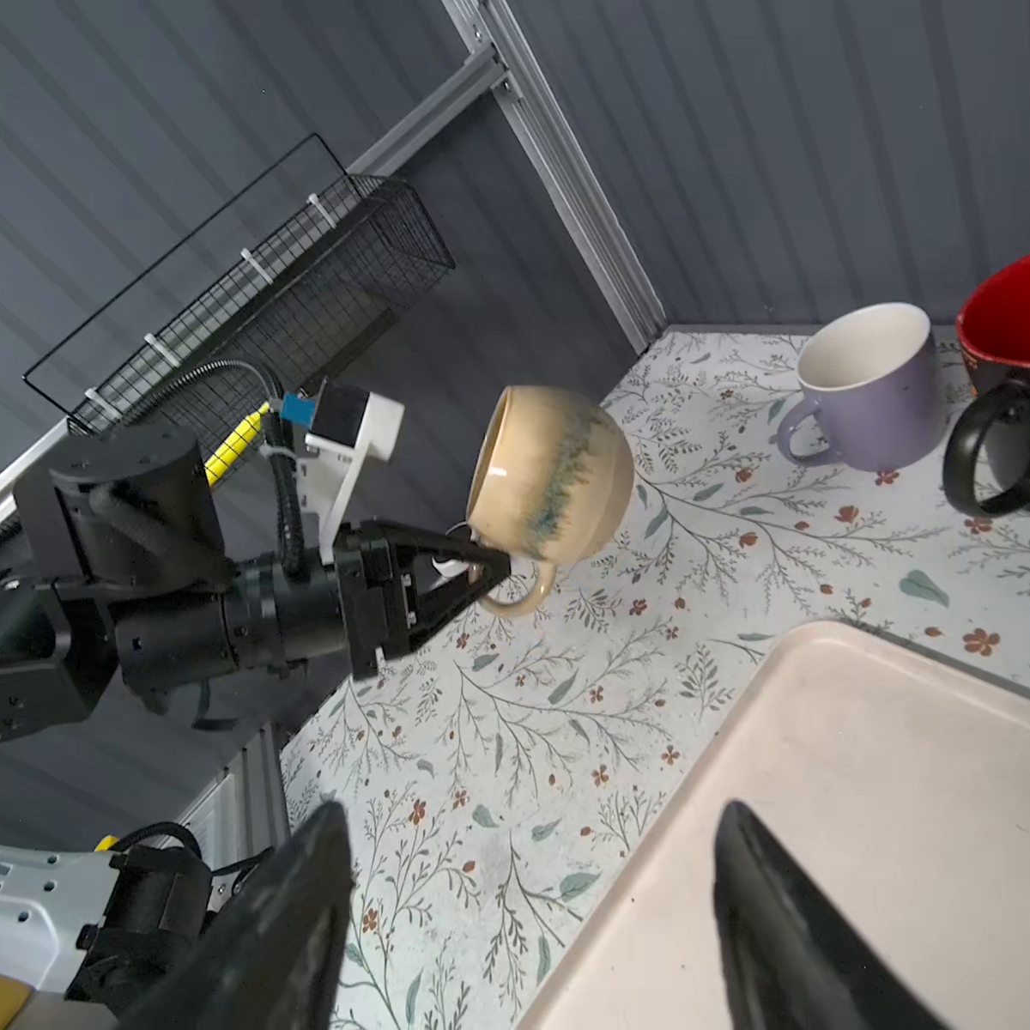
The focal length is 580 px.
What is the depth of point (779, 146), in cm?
51.2
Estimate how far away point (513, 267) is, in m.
0.753
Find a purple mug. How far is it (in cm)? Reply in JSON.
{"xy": [868, 434], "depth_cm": 40.6}
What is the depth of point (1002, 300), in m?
0.342
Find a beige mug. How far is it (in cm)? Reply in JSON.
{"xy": [554, 481], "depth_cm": 32.3}
